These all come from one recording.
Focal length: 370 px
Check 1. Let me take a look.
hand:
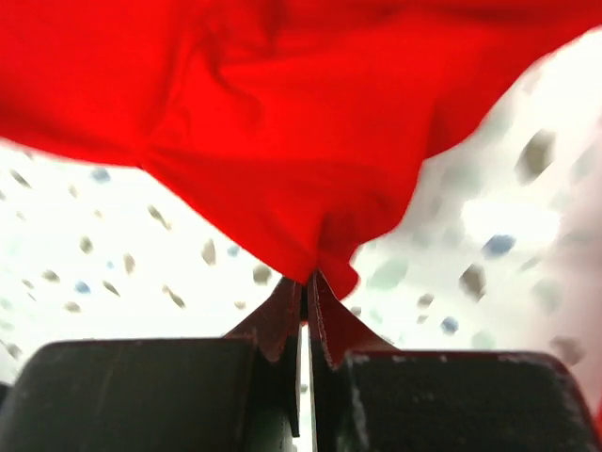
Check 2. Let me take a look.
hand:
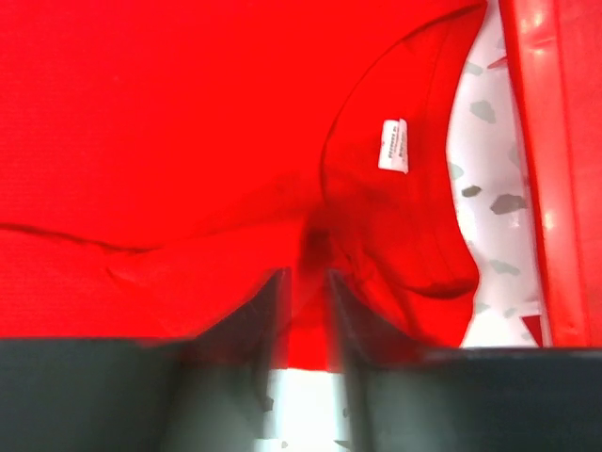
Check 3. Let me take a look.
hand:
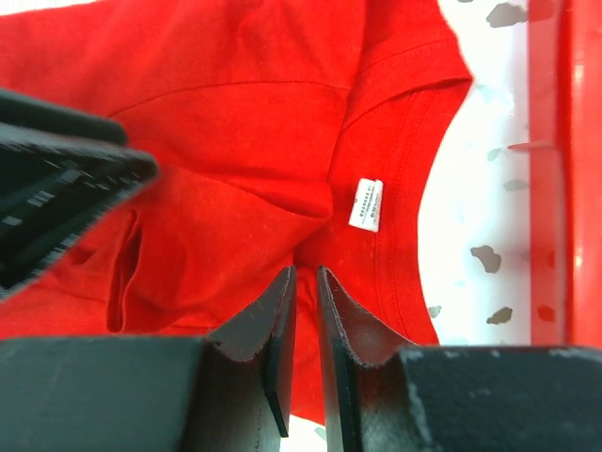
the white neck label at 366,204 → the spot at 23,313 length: 231 millimeters
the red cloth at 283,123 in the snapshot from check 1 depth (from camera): 196 millimeters
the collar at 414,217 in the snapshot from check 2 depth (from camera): 224 millimeters
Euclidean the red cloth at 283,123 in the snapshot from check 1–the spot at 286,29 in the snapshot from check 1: 45 millimeters
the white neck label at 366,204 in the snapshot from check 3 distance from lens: 193 millimeters
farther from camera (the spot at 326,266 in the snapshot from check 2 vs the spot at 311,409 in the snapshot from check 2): the spot at 311,409 in the snapshot from check 2
